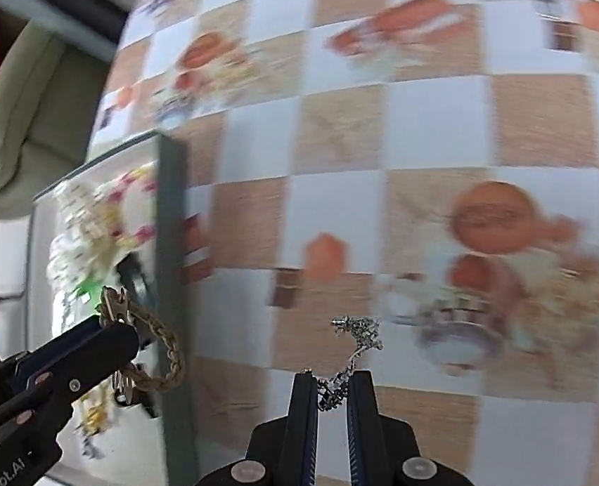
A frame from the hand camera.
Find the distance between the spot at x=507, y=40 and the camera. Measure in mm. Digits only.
237
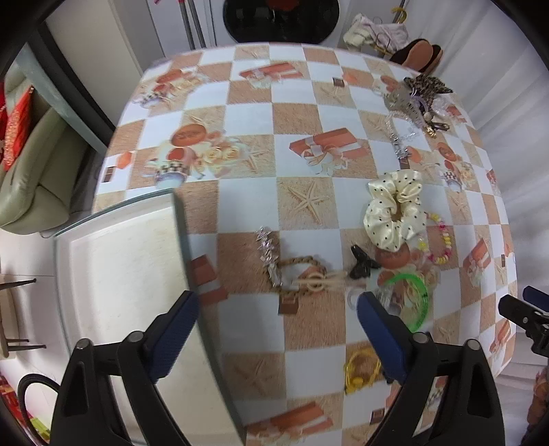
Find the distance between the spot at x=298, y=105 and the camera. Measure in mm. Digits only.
266
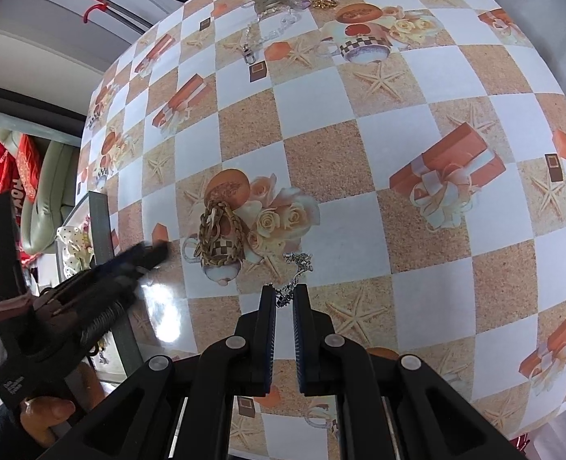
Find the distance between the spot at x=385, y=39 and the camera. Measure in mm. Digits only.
178
